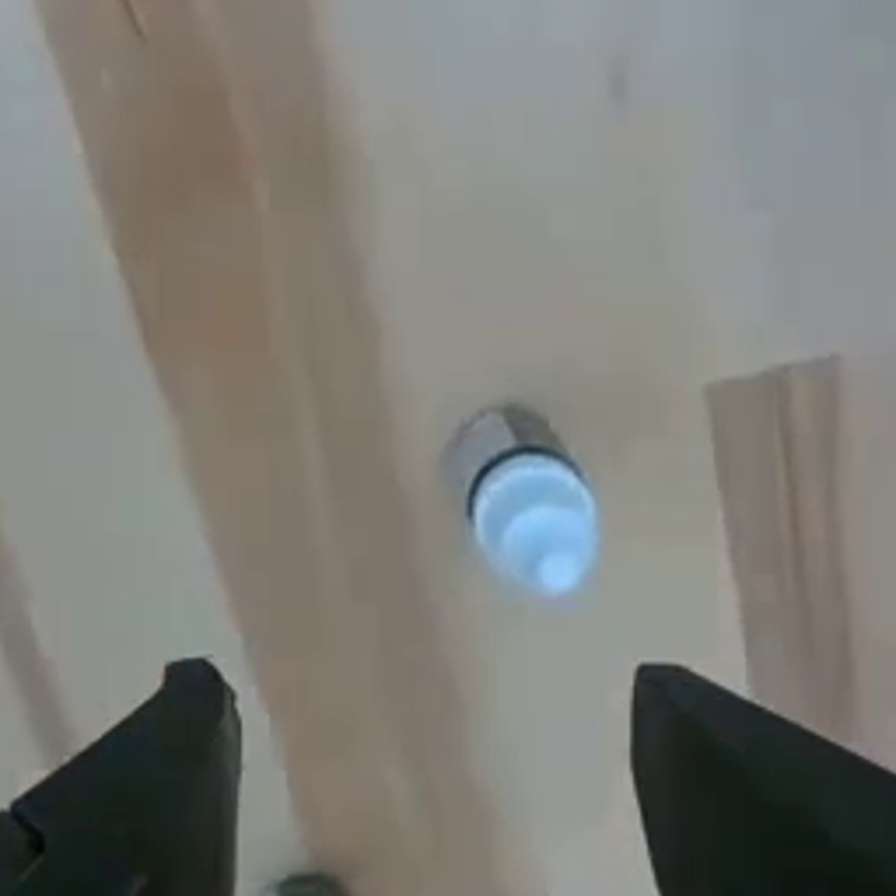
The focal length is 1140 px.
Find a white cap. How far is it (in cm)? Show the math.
Position in the image: (530, 509)
Edges: (474, 525), (596, 525)
Size in pixels = 596 − 474 = 122 px
Real size ≈ 1.7 cm
Distance from the camera = focal length × real size ÷ size in pixels = 1140 × 1.7 ÷ 122 = 15.9 cm
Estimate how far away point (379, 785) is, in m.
0.225
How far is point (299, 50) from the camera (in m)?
0.177
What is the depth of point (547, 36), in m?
0.176
